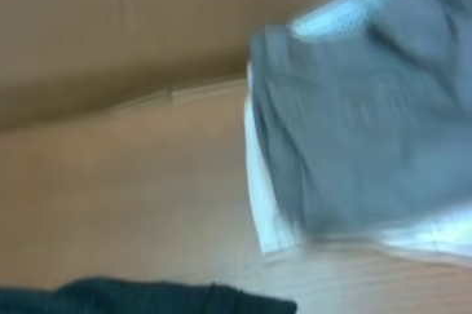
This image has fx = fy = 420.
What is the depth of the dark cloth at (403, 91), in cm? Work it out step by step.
True span ≈ 22.2 cm
Opposite edges: (375, 12), (445, 205)
Span in the image = √((445 - 375)² + (205 - 12)²) = 205 px
Distance from the camera = focal length × true span / span in the image = 420 × 22.2 / 205 = 45.5 cm
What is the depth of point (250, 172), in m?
0.53
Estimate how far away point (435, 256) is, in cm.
45.0
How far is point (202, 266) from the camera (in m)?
0.52
